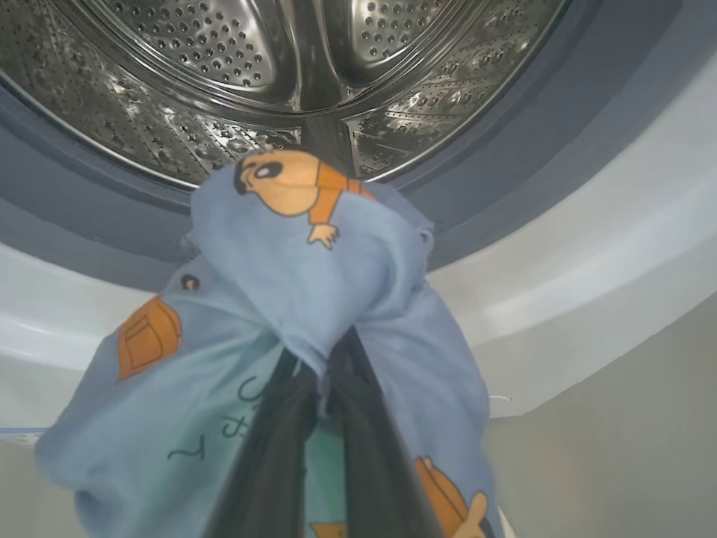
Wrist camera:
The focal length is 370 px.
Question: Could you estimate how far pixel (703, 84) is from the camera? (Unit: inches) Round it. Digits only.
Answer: 6

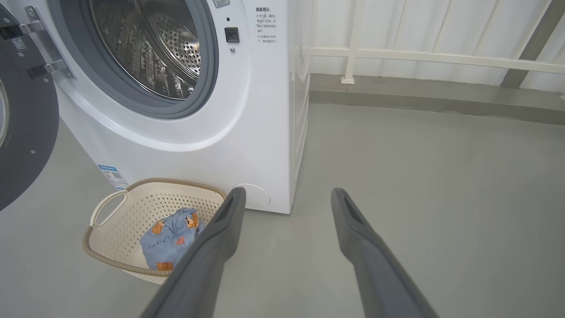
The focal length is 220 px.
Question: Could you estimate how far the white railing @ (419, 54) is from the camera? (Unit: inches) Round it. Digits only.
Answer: 41

